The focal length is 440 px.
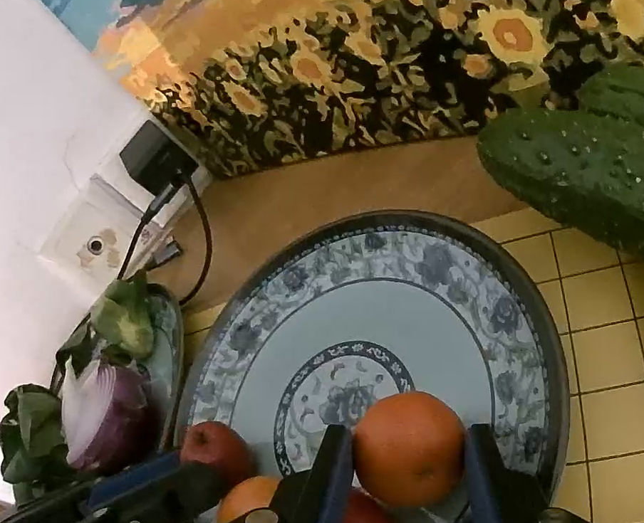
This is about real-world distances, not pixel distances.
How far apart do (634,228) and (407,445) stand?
0.086 meters

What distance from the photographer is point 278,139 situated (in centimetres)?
29.9

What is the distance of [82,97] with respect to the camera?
0.309 m

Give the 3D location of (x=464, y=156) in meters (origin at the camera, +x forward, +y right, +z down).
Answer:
(0.217, 0.072, -0.057)

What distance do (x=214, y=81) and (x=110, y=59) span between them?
3.97 inches

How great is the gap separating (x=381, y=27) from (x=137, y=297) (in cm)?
22.6

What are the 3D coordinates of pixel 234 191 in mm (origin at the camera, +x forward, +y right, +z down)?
(356, -73, -59)

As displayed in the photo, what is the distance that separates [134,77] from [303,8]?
0.553 feet

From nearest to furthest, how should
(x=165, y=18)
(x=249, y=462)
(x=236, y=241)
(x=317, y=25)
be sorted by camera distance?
(x=249, y=462)
(x=317, y=25)
(x=165, y=18)
(x=236, y=241)

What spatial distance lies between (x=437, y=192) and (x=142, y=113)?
0.261 metres

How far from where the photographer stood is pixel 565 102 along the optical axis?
17.2 cm

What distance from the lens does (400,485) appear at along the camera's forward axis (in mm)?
108

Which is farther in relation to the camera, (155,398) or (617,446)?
(155,398)

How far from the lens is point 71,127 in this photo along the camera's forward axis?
316 mm

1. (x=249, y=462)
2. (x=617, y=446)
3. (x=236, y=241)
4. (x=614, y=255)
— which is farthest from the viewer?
(x=236, y=241)

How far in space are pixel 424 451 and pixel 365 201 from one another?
0.161 m

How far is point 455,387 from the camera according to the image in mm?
141

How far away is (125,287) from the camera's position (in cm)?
27.7

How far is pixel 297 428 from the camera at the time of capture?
174 mm

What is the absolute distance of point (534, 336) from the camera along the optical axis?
0.404ft

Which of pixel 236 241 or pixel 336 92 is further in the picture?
pixel 236 241

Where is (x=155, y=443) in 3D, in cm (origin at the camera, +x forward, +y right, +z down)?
(21.7, -9.7, 9.6)

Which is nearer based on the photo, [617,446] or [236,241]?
[617,446]
